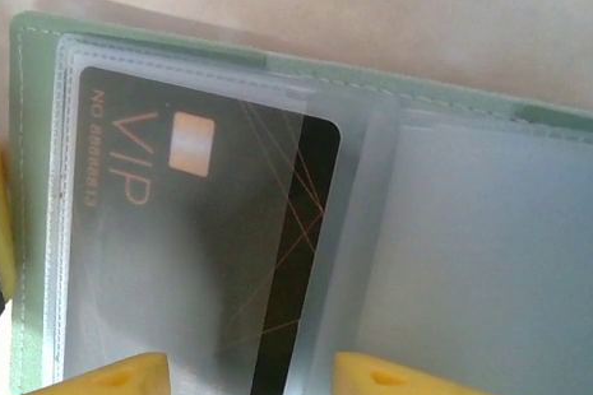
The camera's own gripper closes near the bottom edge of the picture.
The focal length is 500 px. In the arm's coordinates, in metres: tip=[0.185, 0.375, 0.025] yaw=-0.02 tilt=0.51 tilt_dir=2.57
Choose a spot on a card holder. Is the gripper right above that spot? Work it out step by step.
Card holder: pixel (481, 223)
Going straight down, the gripper lands at: (269, 355)
Error right in the image ≈ 0.036 m
Error up in the image ≈ 0.031 m
Image right, in the arm's axes = (cos(yaw), sin(yaw)) = (cos(-0.02), sin(-0.02)) = (1.000, -0.020)
Image up, in the arm's axes = (-sin(yaw), cos(yaw)) = (0.020, 1.000)
Move = error right × image right + error up × image up = 0.036 × (1.000, -0.020) + 0.031 × (0.020, 1.000) = (0.037, 0.030) m
Goal = tip + move = (0.185, 0.375) + (0.037, 0.030) = (0.222, 0.405) m
Length of the move = √(0.037² + 0.030²) = 0.048 m
Lined up (within 0.02 m)? 0.048 ≥ 0.02, so no
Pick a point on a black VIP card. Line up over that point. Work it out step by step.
Black VIP card: pixel (200, 189)
Going straight down, the gripper lands at: (269, 355)
Error right in the image ≈ -0.014 m
Error up in the image ≈ 0.034 m
Image right, in the arm's axes = (cos(yaw), sin(yaw)) = (cos(-0.02), sin(-0.02)) = (1.000, -0.020)
Image up, in the arm's axes = (-sin(yaw), cos(yaw)) = (0.020, 1.000)
Move = error right × image right + error up × image up = -0.014 × (1.000, -0.020) + 0.034 × (0.020, 1.000) = (-0.013, 0.034) m
Goal = tip + move = (0.185, 0.375) + (-0.013, 0.034) = (0.172, 0.409) m
Length of the move = √((-0.013)² + 0.034²) = 0.036 m
Lined up before the move (within 0.02 m)? 0.036 ≥ 0.02, so no
